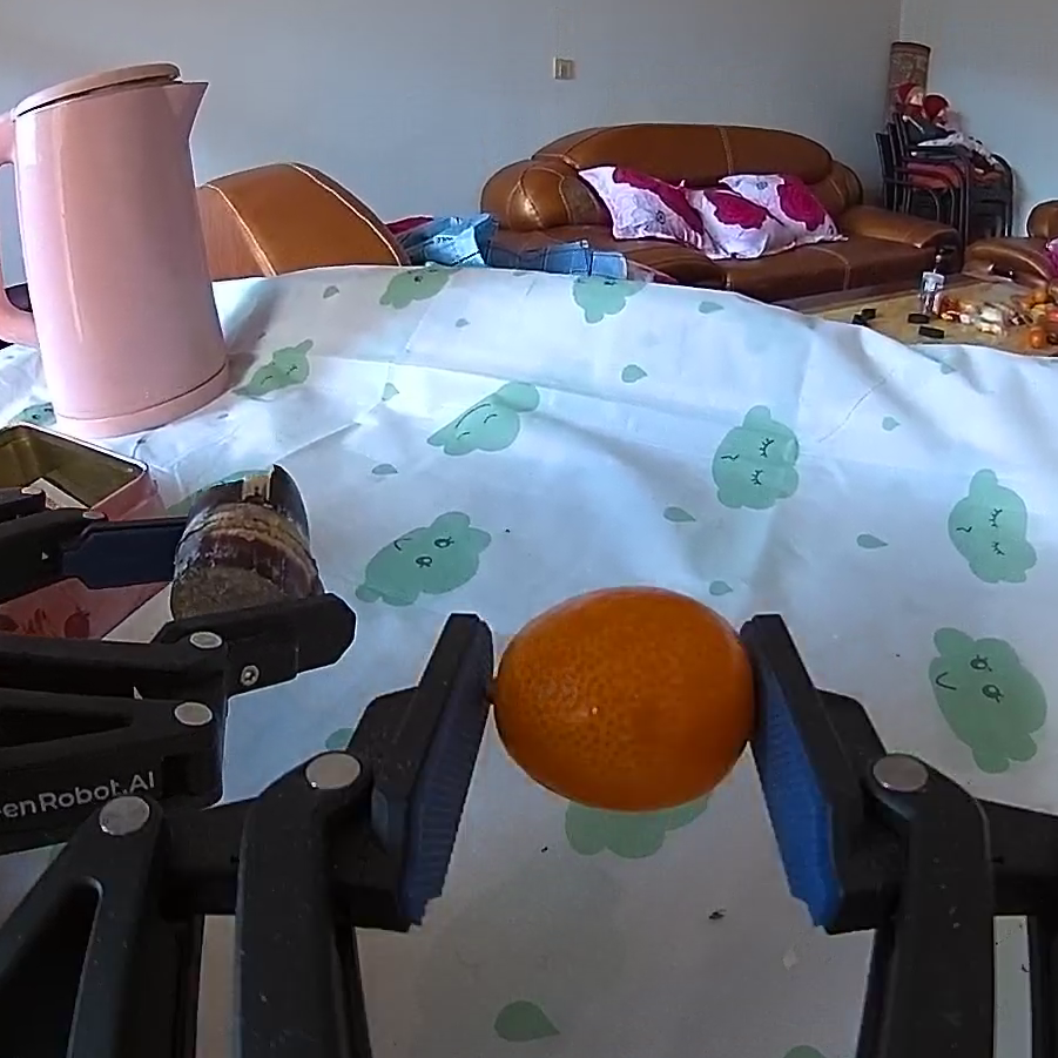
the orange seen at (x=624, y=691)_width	4 centimetres.
